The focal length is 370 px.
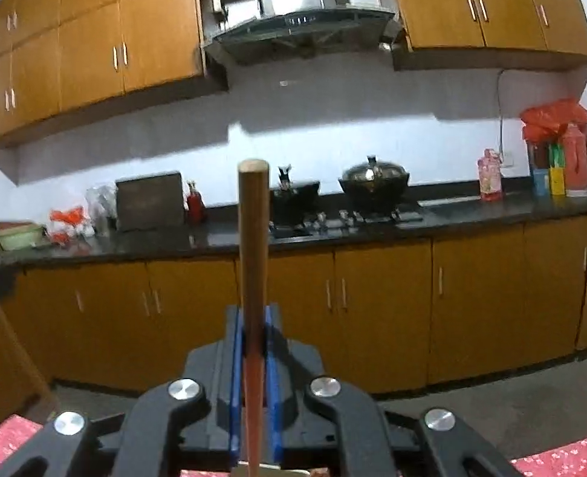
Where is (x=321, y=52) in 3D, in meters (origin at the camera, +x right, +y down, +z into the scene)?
(0.165, -0.951, 1.746)

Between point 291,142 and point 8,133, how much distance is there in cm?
169.4

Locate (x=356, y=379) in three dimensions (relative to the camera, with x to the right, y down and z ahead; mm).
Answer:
(280, 601, 1492)

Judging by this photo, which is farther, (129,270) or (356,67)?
(356,67)

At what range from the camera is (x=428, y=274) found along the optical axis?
4.497 feet

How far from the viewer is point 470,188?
1821 millimetres

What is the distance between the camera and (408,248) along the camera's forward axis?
53.58 inches

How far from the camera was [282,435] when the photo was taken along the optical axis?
7.0cm

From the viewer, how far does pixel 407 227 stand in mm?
1352

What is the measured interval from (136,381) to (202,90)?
150.8cm

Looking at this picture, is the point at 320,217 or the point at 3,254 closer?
the point at 320,217

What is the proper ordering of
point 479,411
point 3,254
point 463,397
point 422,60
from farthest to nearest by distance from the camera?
1. point 3,254
2. point 422,60
3. point 463,397
4. point 479,411

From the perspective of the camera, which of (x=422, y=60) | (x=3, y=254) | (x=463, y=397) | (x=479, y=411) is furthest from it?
(x=3, y=254)

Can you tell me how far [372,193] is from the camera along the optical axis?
5.109 ft

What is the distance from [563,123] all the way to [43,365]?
2994mm

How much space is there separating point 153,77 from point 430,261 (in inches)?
56.55

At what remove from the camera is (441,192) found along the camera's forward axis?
1843 millimetres

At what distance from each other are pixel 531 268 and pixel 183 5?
1925mm

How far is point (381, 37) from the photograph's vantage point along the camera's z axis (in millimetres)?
1584

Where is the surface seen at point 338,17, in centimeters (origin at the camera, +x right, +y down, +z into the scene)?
(20.8, -90.7, 134.0)

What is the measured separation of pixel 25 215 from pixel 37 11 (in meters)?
1.41

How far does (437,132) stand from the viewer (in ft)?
5.91
